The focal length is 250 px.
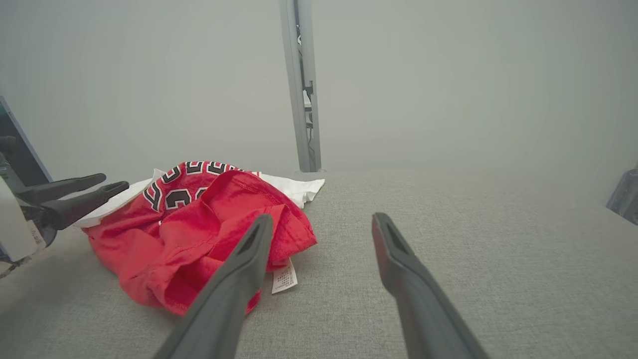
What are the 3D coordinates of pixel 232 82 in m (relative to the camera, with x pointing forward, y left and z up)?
(0.680, 0.240, 0.327)

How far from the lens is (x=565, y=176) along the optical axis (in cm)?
70.7

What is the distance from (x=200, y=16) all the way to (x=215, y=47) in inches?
2.93

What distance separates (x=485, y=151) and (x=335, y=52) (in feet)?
1.661

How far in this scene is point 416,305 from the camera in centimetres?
6.5

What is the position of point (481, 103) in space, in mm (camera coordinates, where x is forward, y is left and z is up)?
(642, -432, 255)

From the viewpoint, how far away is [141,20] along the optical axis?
61.7 centimetres

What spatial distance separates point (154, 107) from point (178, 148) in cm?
13.4

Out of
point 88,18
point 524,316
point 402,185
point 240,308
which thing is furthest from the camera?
point 88,18

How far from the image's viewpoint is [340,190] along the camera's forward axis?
1.271ft

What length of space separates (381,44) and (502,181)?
439mm

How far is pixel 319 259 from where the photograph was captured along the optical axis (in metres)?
0.254

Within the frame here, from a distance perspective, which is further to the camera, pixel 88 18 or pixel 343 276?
pixel 88 18

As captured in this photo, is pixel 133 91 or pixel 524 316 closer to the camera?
pixel 524 316

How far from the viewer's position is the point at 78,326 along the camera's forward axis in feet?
0.684

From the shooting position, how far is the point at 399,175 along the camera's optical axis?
42.8cm

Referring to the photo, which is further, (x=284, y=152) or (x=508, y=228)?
(x=284, y=152)

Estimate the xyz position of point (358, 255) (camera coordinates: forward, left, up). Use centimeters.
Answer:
(25.6, -4.1, -5.7)

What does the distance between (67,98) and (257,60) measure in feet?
2.087

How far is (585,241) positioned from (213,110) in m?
0.820

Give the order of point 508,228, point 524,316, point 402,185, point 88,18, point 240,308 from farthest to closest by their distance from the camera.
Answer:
1. point 88,18
2. point 402,185
3. point 508,228
4. point 524,316
5. point 240,308

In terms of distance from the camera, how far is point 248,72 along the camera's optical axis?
0.664 meters

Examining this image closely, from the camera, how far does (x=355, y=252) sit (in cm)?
26.0
